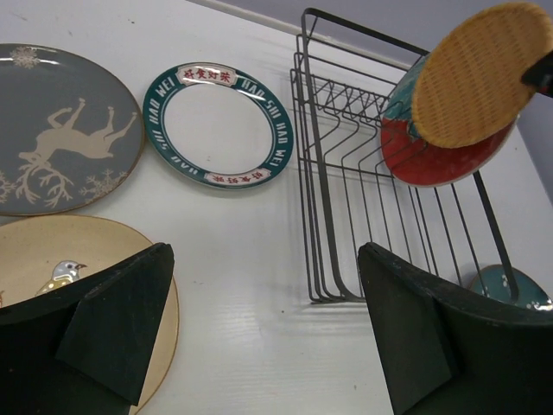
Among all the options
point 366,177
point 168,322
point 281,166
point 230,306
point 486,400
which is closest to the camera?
point 486,400

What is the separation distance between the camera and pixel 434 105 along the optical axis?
438 millimetres

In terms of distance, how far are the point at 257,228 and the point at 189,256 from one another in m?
0.089

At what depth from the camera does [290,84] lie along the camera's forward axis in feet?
1.798

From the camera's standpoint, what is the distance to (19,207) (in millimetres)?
318

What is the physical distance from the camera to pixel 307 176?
477 millimetres

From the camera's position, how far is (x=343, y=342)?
401 millimetres

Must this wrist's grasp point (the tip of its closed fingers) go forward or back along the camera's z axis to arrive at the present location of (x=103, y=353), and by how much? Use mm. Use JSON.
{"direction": "back", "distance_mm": 58}

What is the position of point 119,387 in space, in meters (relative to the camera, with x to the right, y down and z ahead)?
(-0.048, 0.053, 0.100)

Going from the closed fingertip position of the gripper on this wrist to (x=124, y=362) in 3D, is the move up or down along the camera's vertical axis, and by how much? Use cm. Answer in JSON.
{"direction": "down", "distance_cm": 3.0}

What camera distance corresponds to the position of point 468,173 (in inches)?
16.20

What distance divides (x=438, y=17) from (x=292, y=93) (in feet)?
1.175

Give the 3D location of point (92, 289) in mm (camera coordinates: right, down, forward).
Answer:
(-51, 21, 92)

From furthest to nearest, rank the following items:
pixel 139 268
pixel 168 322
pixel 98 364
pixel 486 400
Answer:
1. pixel 168 322
2. pixel 139 268
3. pixel 98 364
4. pixel 486 400

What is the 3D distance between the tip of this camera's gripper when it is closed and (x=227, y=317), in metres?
0.239

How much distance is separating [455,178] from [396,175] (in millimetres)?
103

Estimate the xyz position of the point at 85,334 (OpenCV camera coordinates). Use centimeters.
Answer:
(-4.8, 3.0, 8.3)

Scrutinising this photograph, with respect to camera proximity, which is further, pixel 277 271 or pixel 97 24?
pixel 97 24

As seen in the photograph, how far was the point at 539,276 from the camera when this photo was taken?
58.9 centimetres

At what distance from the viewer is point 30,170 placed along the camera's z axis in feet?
1.113

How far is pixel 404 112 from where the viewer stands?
528mm

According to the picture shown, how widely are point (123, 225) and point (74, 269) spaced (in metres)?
0.061

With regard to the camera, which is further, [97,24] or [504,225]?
[504,225]

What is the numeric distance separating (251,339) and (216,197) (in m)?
0.170

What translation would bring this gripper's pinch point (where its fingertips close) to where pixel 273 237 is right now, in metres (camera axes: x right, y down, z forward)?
(-0.001, 0.015, 0.273)

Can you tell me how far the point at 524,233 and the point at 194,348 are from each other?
62.2 centimetres
